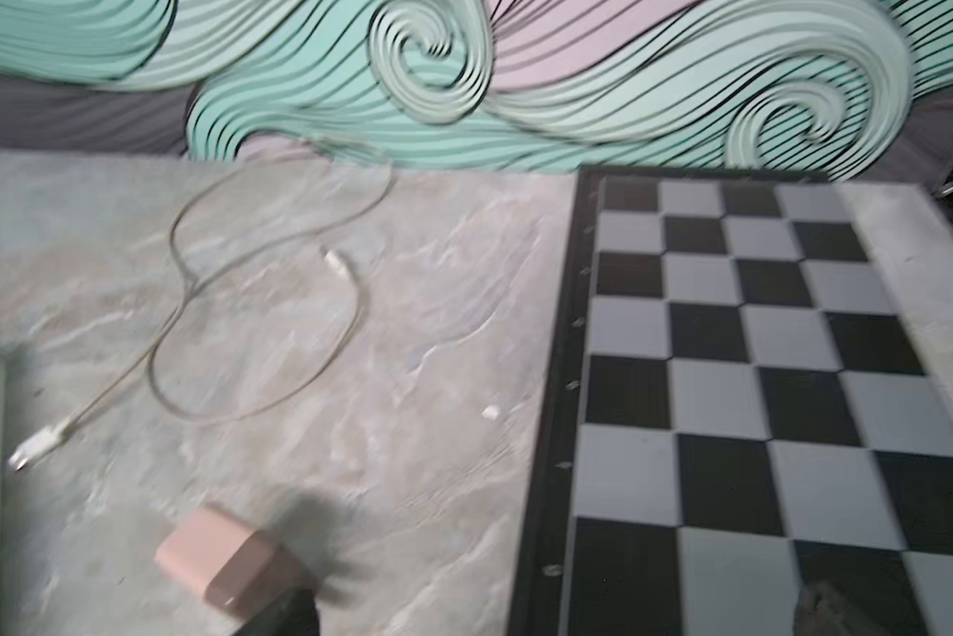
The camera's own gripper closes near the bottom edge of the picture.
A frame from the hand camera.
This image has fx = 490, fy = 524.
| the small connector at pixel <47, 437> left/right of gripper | left |
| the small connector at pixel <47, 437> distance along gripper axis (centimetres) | 14.1 |
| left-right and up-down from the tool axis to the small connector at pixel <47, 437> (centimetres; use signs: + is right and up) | -26.3, -7.1 |
